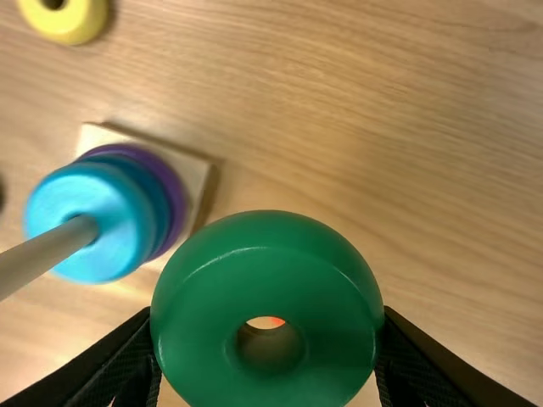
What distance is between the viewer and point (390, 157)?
0.228 meters

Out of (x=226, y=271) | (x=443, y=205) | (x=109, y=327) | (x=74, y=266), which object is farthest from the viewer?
(x=109, y=327)

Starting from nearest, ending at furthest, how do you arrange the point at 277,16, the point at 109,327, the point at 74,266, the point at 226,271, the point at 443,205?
the point at 226,271 < the point at 74,266 < the point at 277,16 < the point at 443,205 < the point at 109,327

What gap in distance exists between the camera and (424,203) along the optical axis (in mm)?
235

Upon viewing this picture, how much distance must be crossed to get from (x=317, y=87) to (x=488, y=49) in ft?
0.367

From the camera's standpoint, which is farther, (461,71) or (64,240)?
(461,71)

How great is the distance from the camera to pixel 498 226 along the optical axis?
23.9 cm

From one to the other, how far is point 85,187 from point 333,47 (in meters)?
0.170

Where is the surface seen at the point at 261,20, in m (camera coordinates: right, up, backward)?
(-0.003, 0.118, -0.208)

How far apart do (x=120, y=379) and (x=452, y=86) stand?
0.242 meters

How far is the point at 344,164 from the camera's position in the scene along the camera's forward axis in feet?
0.753

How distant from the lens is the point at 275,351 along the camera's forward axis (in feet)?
0.289

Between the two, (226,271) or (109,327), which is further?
(109,327)

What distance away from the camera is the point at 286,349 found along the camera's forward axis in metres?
0.087

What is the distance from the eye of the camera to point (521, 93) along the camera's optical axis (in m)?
0.217

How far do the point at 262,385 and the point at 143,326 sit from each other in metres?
0.033

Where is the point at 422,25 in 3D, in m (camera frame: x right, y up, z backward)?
(0.100, 0.114, -0.208)

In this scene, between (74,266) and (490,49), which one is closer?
(74,266)

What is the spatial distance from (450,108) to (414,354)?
0.201 m

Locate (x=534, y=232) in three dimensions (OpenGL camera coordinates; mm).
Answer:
(197, -20, -239)

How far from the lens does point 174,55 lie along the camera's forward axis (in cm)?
21.4

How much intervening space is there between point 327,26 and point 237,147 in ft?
0.315

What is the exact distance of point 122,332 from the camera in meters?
0.075
